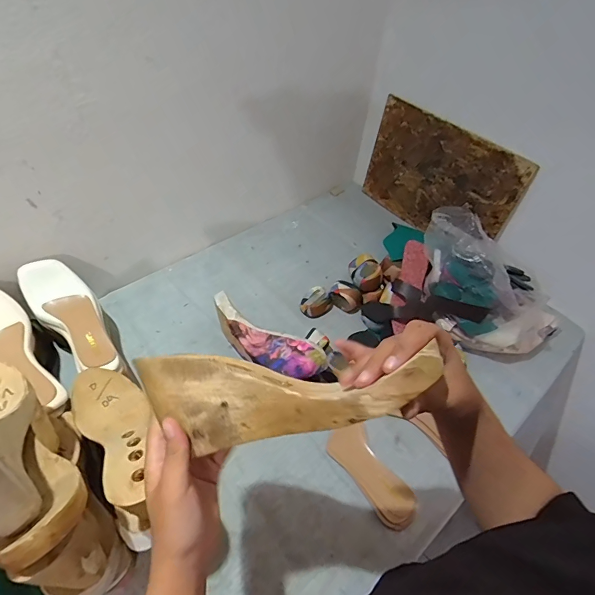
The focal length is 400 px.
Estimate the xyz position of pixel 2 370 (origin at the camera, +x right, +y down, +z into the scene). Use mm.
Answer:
(-320, 79, 438)

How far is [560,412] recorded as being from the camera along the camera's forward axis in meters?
0.949

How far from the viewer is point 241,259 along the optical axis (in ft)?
2.943

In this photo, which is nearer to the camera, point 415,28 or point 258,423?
point 258,423

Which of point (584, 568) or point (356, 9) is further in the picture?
point (356, 9)

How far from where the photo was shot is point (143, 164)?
0.670m

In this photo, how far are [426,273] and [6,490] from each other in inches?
27.91

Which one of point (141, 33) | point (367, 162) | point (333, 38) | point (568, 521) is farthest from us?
point (367, 162)

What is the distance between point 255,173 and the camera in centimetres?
87.2

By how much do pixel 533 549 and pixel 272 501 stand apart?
37.6 cm

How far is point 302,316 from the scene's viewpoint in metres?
0.796

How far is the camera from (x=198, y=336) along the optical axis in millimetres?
745

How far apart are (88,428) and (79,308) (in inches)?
8.19

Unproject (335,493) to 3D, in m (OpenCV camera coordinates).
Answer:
(0.057, 0.288, 0.589)

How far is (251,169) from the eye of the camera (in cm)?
85.7

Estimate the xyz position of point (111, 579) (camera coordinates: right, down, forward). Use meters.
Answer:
(-0.191, 0.289, 0.413)

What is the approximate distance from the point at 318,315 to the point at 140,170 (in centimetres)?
41.4

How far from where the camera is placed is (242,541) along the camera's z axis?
53.4cm

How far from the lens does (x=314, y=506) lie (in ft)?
1.857

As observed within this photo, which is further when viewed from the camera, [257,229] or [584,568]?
[257,229]

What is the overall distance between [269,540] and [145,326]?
42.4cm

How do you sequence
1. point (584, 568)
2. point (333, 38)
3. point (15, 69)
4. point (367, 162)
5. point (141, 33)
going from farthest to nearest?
point (367, 162) → point (333, 38) → point (141, 33) → point (15, 69) → point (584, 568)

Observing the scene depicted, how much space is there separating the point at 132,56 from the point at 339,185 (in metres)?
0.616
